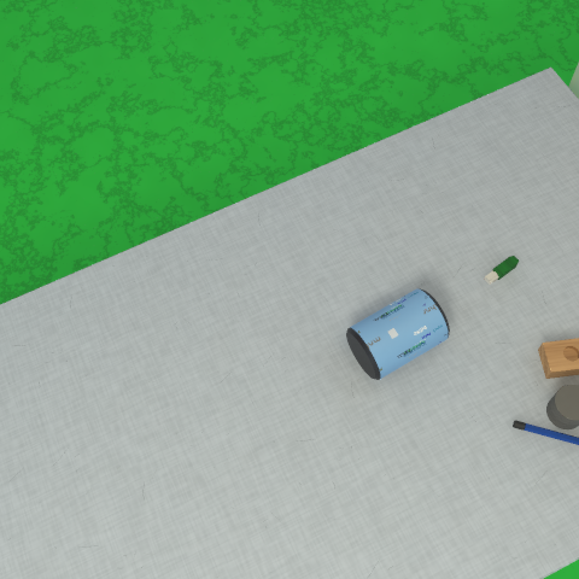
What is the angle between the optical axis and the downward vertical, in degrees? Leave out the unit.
26

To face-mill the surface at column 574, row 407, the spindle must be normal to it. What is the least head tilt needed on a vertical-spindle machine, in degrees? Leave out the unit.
0

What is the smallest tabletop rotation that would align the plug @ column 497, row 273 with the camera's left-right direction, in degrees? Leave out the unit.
37

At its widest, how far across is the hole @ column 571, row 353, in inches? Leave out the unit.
0.8

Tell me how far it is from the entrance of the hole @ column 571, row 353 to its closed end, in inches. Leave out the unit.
0.3

